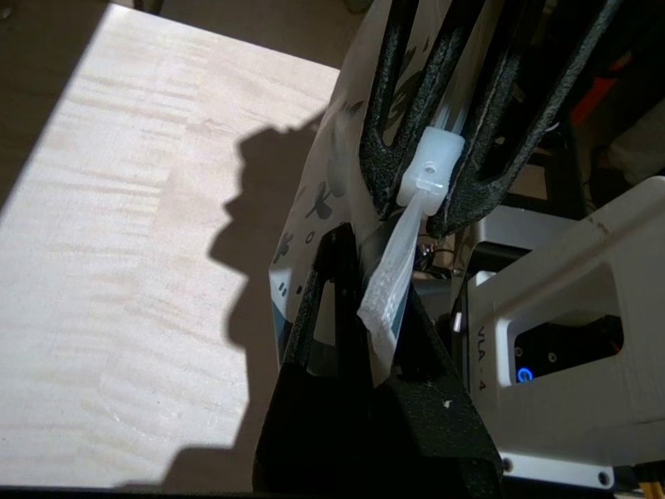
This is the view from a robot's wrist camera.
Question: What's the spatial distance between the surface at <547, 271> and the surface at <219, 99> in meters?
Answer: 0.282 m

Question: What's the spatial distance between the surface at <177, 50> and the surface at <127, 325> in meters?
Answer: 0.201 m

Question: What's the spatial distance between the surface at <161, 427> and the surface at <109, 54> in meters?
Answer: 0.246 m

Question: So which is further, the surface at <127, 325> or the surface at <109, 54>?
Answer: the surface at <109, 54>

Question: How far is the surface at <161, 427> from me, looking through this camera in meters?
Answer: 0.219 m

